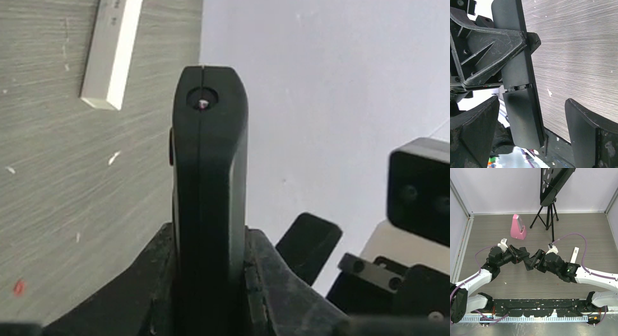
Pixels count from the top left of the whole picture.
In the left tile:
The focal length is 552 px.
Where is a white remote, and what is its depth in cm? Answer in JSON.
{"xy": [116, 15], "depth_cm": 44.0}
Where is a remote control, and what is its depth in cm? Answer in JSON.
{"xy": [208, 150], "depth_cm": 9.0}
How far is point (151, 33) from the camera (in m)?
0.571
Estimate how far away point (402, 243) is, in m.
0.263
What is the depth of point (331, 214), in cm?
80.3
